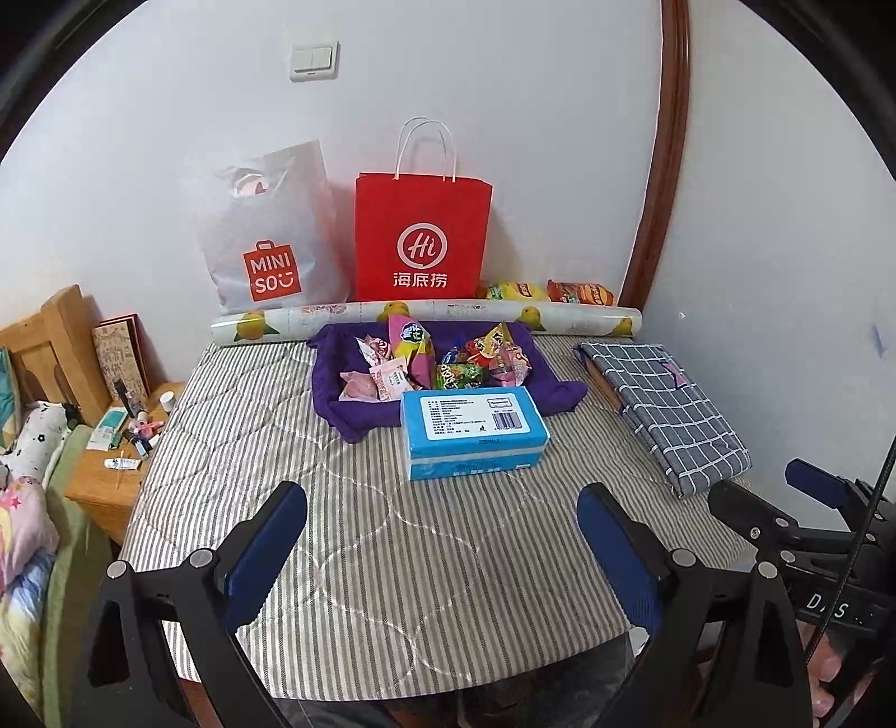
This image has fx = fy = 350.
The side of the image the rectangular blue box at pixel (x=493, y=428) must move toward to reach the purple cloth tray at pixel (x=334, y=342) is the left.
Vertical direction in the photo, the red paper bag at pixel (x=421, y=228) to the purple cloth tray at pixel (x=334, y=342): down.
